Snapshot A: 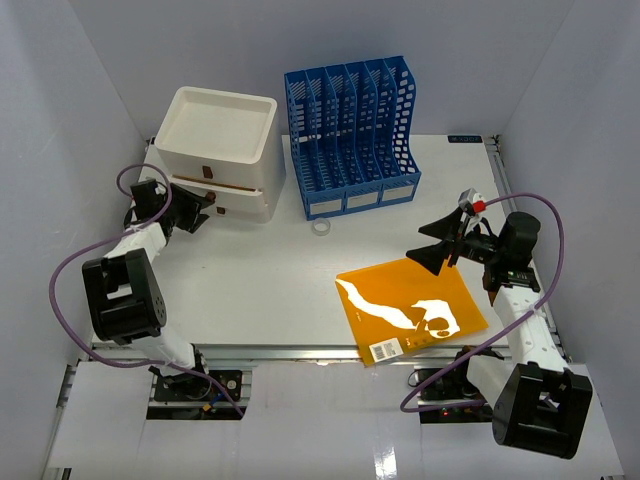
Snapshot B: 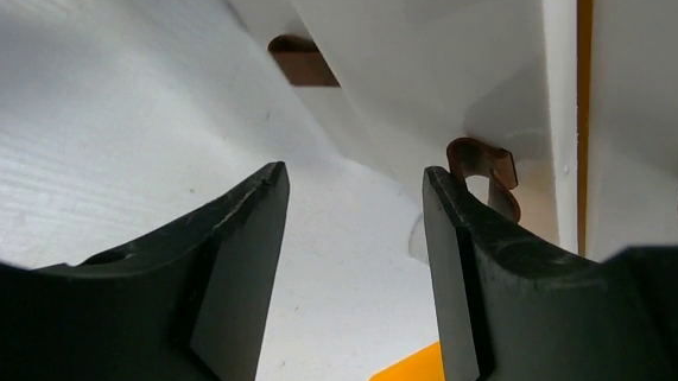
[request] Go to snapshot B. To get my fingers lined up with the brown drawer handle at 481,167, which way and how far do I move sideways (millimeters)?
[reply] 38 millimeters right
